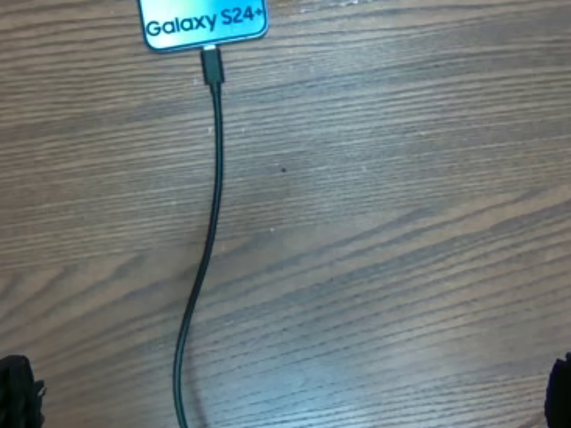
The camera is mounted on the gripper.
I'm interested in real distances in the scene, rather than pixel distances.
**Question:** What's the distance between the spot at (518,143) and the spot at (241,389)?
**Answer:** 23.7 cm

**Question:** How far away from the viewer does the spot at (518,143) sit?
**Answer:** 31.8 cm

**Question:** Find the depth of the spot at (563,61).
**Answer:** 31.4 cm

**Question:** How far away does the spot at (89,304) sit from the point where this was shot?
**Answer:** 32.1 cm

